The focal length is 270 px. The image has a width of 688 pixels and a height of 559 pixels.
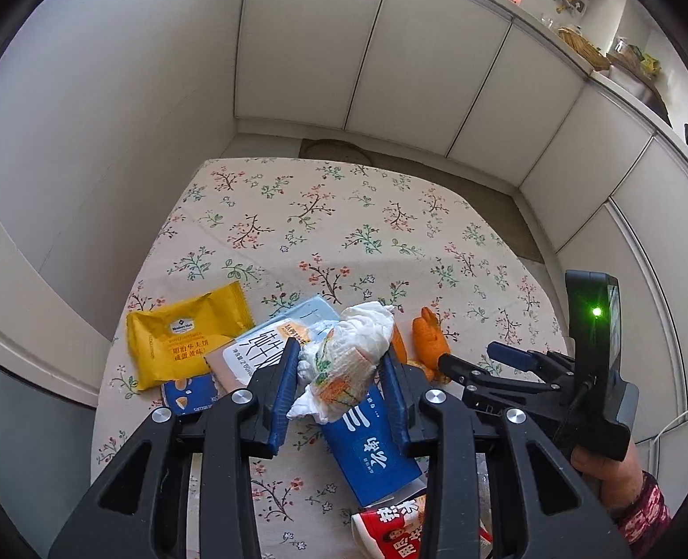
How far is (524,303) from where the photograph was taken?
0.353 metres

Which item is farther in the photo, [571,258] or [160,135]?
[571,258]

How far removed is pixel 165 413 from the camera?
2.42 inches

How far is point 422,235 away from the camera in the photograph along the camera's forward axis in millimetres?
363

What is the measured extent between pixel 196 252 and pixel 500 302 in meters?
0.398

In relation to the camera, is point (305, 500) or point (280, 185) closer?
point (305, 500)

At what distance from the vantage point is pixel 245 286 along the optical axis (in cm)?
26.5

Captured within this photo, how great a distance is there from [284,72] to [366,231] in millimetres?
706

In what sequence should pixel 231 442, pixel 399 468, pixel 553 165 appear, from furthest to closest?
pixel 553 165 > pixel 399 468 > pixel 231 442

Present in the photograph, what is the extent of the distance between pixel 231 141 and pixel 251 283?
2.724 feet

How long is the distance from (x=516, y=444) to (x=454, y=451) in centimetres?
1.9

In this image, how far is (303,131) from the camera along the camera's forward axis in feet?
2.883

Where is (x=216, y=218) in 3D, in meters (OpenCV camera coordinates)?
(-0.159, -0.076, 0.309)

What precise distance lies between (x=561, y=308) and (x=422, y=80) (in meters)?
0.929

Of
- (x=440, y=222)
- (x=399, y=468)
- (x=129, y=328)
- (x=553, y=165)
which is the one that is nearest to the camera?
(x=399, y=468)

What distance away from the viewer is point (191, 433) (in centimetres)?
6.2

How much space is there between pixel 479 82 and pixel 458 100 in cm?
10.6

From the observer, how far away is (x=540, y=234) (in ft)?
2.940

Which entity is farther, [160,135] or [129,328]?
[160,135]

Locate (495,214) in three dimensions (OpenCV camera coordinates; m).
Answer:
(0.603, -0.260, 0.947)

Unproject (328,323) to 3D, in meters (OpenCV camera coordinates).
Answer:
(-0.013, 0.038, 0.233)

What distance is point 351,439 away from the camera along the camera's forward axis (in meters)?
0.177

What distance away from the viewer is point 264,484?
173 millimetres
